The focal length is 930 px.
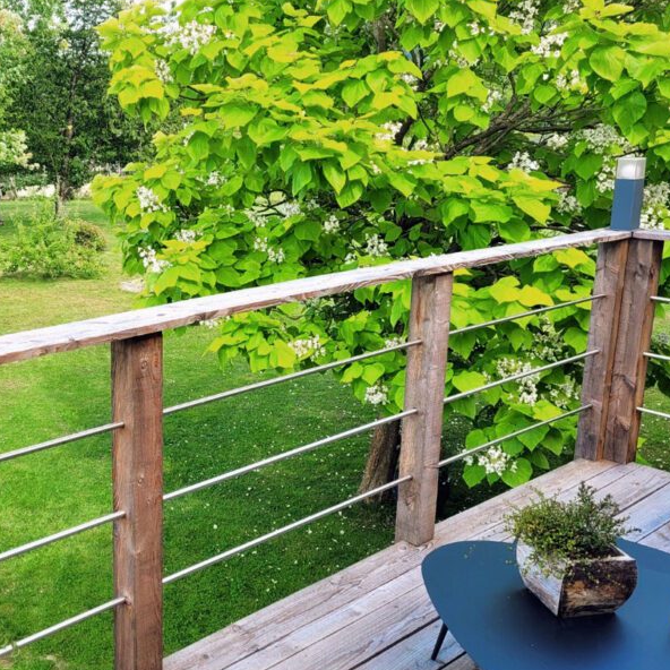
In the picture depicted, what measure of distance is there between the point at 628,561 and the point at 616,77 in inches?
105

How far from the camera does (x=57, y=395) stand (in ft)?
36.8

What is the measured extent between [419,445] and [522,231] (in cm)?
197

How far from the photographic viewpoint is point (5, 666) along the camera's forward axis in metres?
5.71

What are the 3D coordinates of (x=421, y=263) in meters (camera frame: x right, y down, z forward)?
(0.26, -0.21, 2.74)

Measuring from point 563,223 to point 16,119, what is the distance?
58.9 feet

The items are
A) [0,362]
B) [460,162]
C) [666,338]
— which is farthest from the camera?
[666,338]

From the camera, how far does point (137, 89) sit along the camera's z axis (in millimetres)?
4957

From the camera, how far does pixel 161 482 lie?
215 centimetres

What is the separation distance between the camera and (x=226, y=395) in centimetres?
245

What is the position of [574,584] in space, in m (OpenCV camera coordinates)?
(0.53, 0.55, 2.05)

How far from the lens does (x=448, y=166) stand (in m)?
4.75

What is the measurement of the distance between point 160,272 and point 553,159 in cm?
240

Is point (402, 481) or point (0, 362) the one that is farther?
point (402, 481)

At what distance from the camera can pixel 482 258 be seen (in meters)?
2.88

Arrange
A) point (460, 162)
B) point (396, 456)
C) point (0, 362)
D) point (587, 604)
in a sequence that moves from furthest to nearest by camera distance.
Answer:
point (396, 456)
point (460, 162)
point (587, 604)
point (0, 362)

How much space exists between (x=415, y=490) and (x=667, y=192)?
2.92m

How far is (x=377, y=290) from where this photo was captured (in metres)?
5.07

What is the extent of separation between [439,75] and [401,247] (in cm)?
103

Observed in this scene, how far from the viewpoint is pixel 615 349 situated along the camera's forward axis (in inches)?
148

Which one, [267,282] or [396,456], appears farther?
[396,456]

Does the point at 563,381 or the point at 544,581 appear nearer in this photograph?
the point at 544,581

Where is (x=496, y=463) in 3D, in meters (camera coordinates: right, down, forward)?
(0.83, 0.66, 4.81)
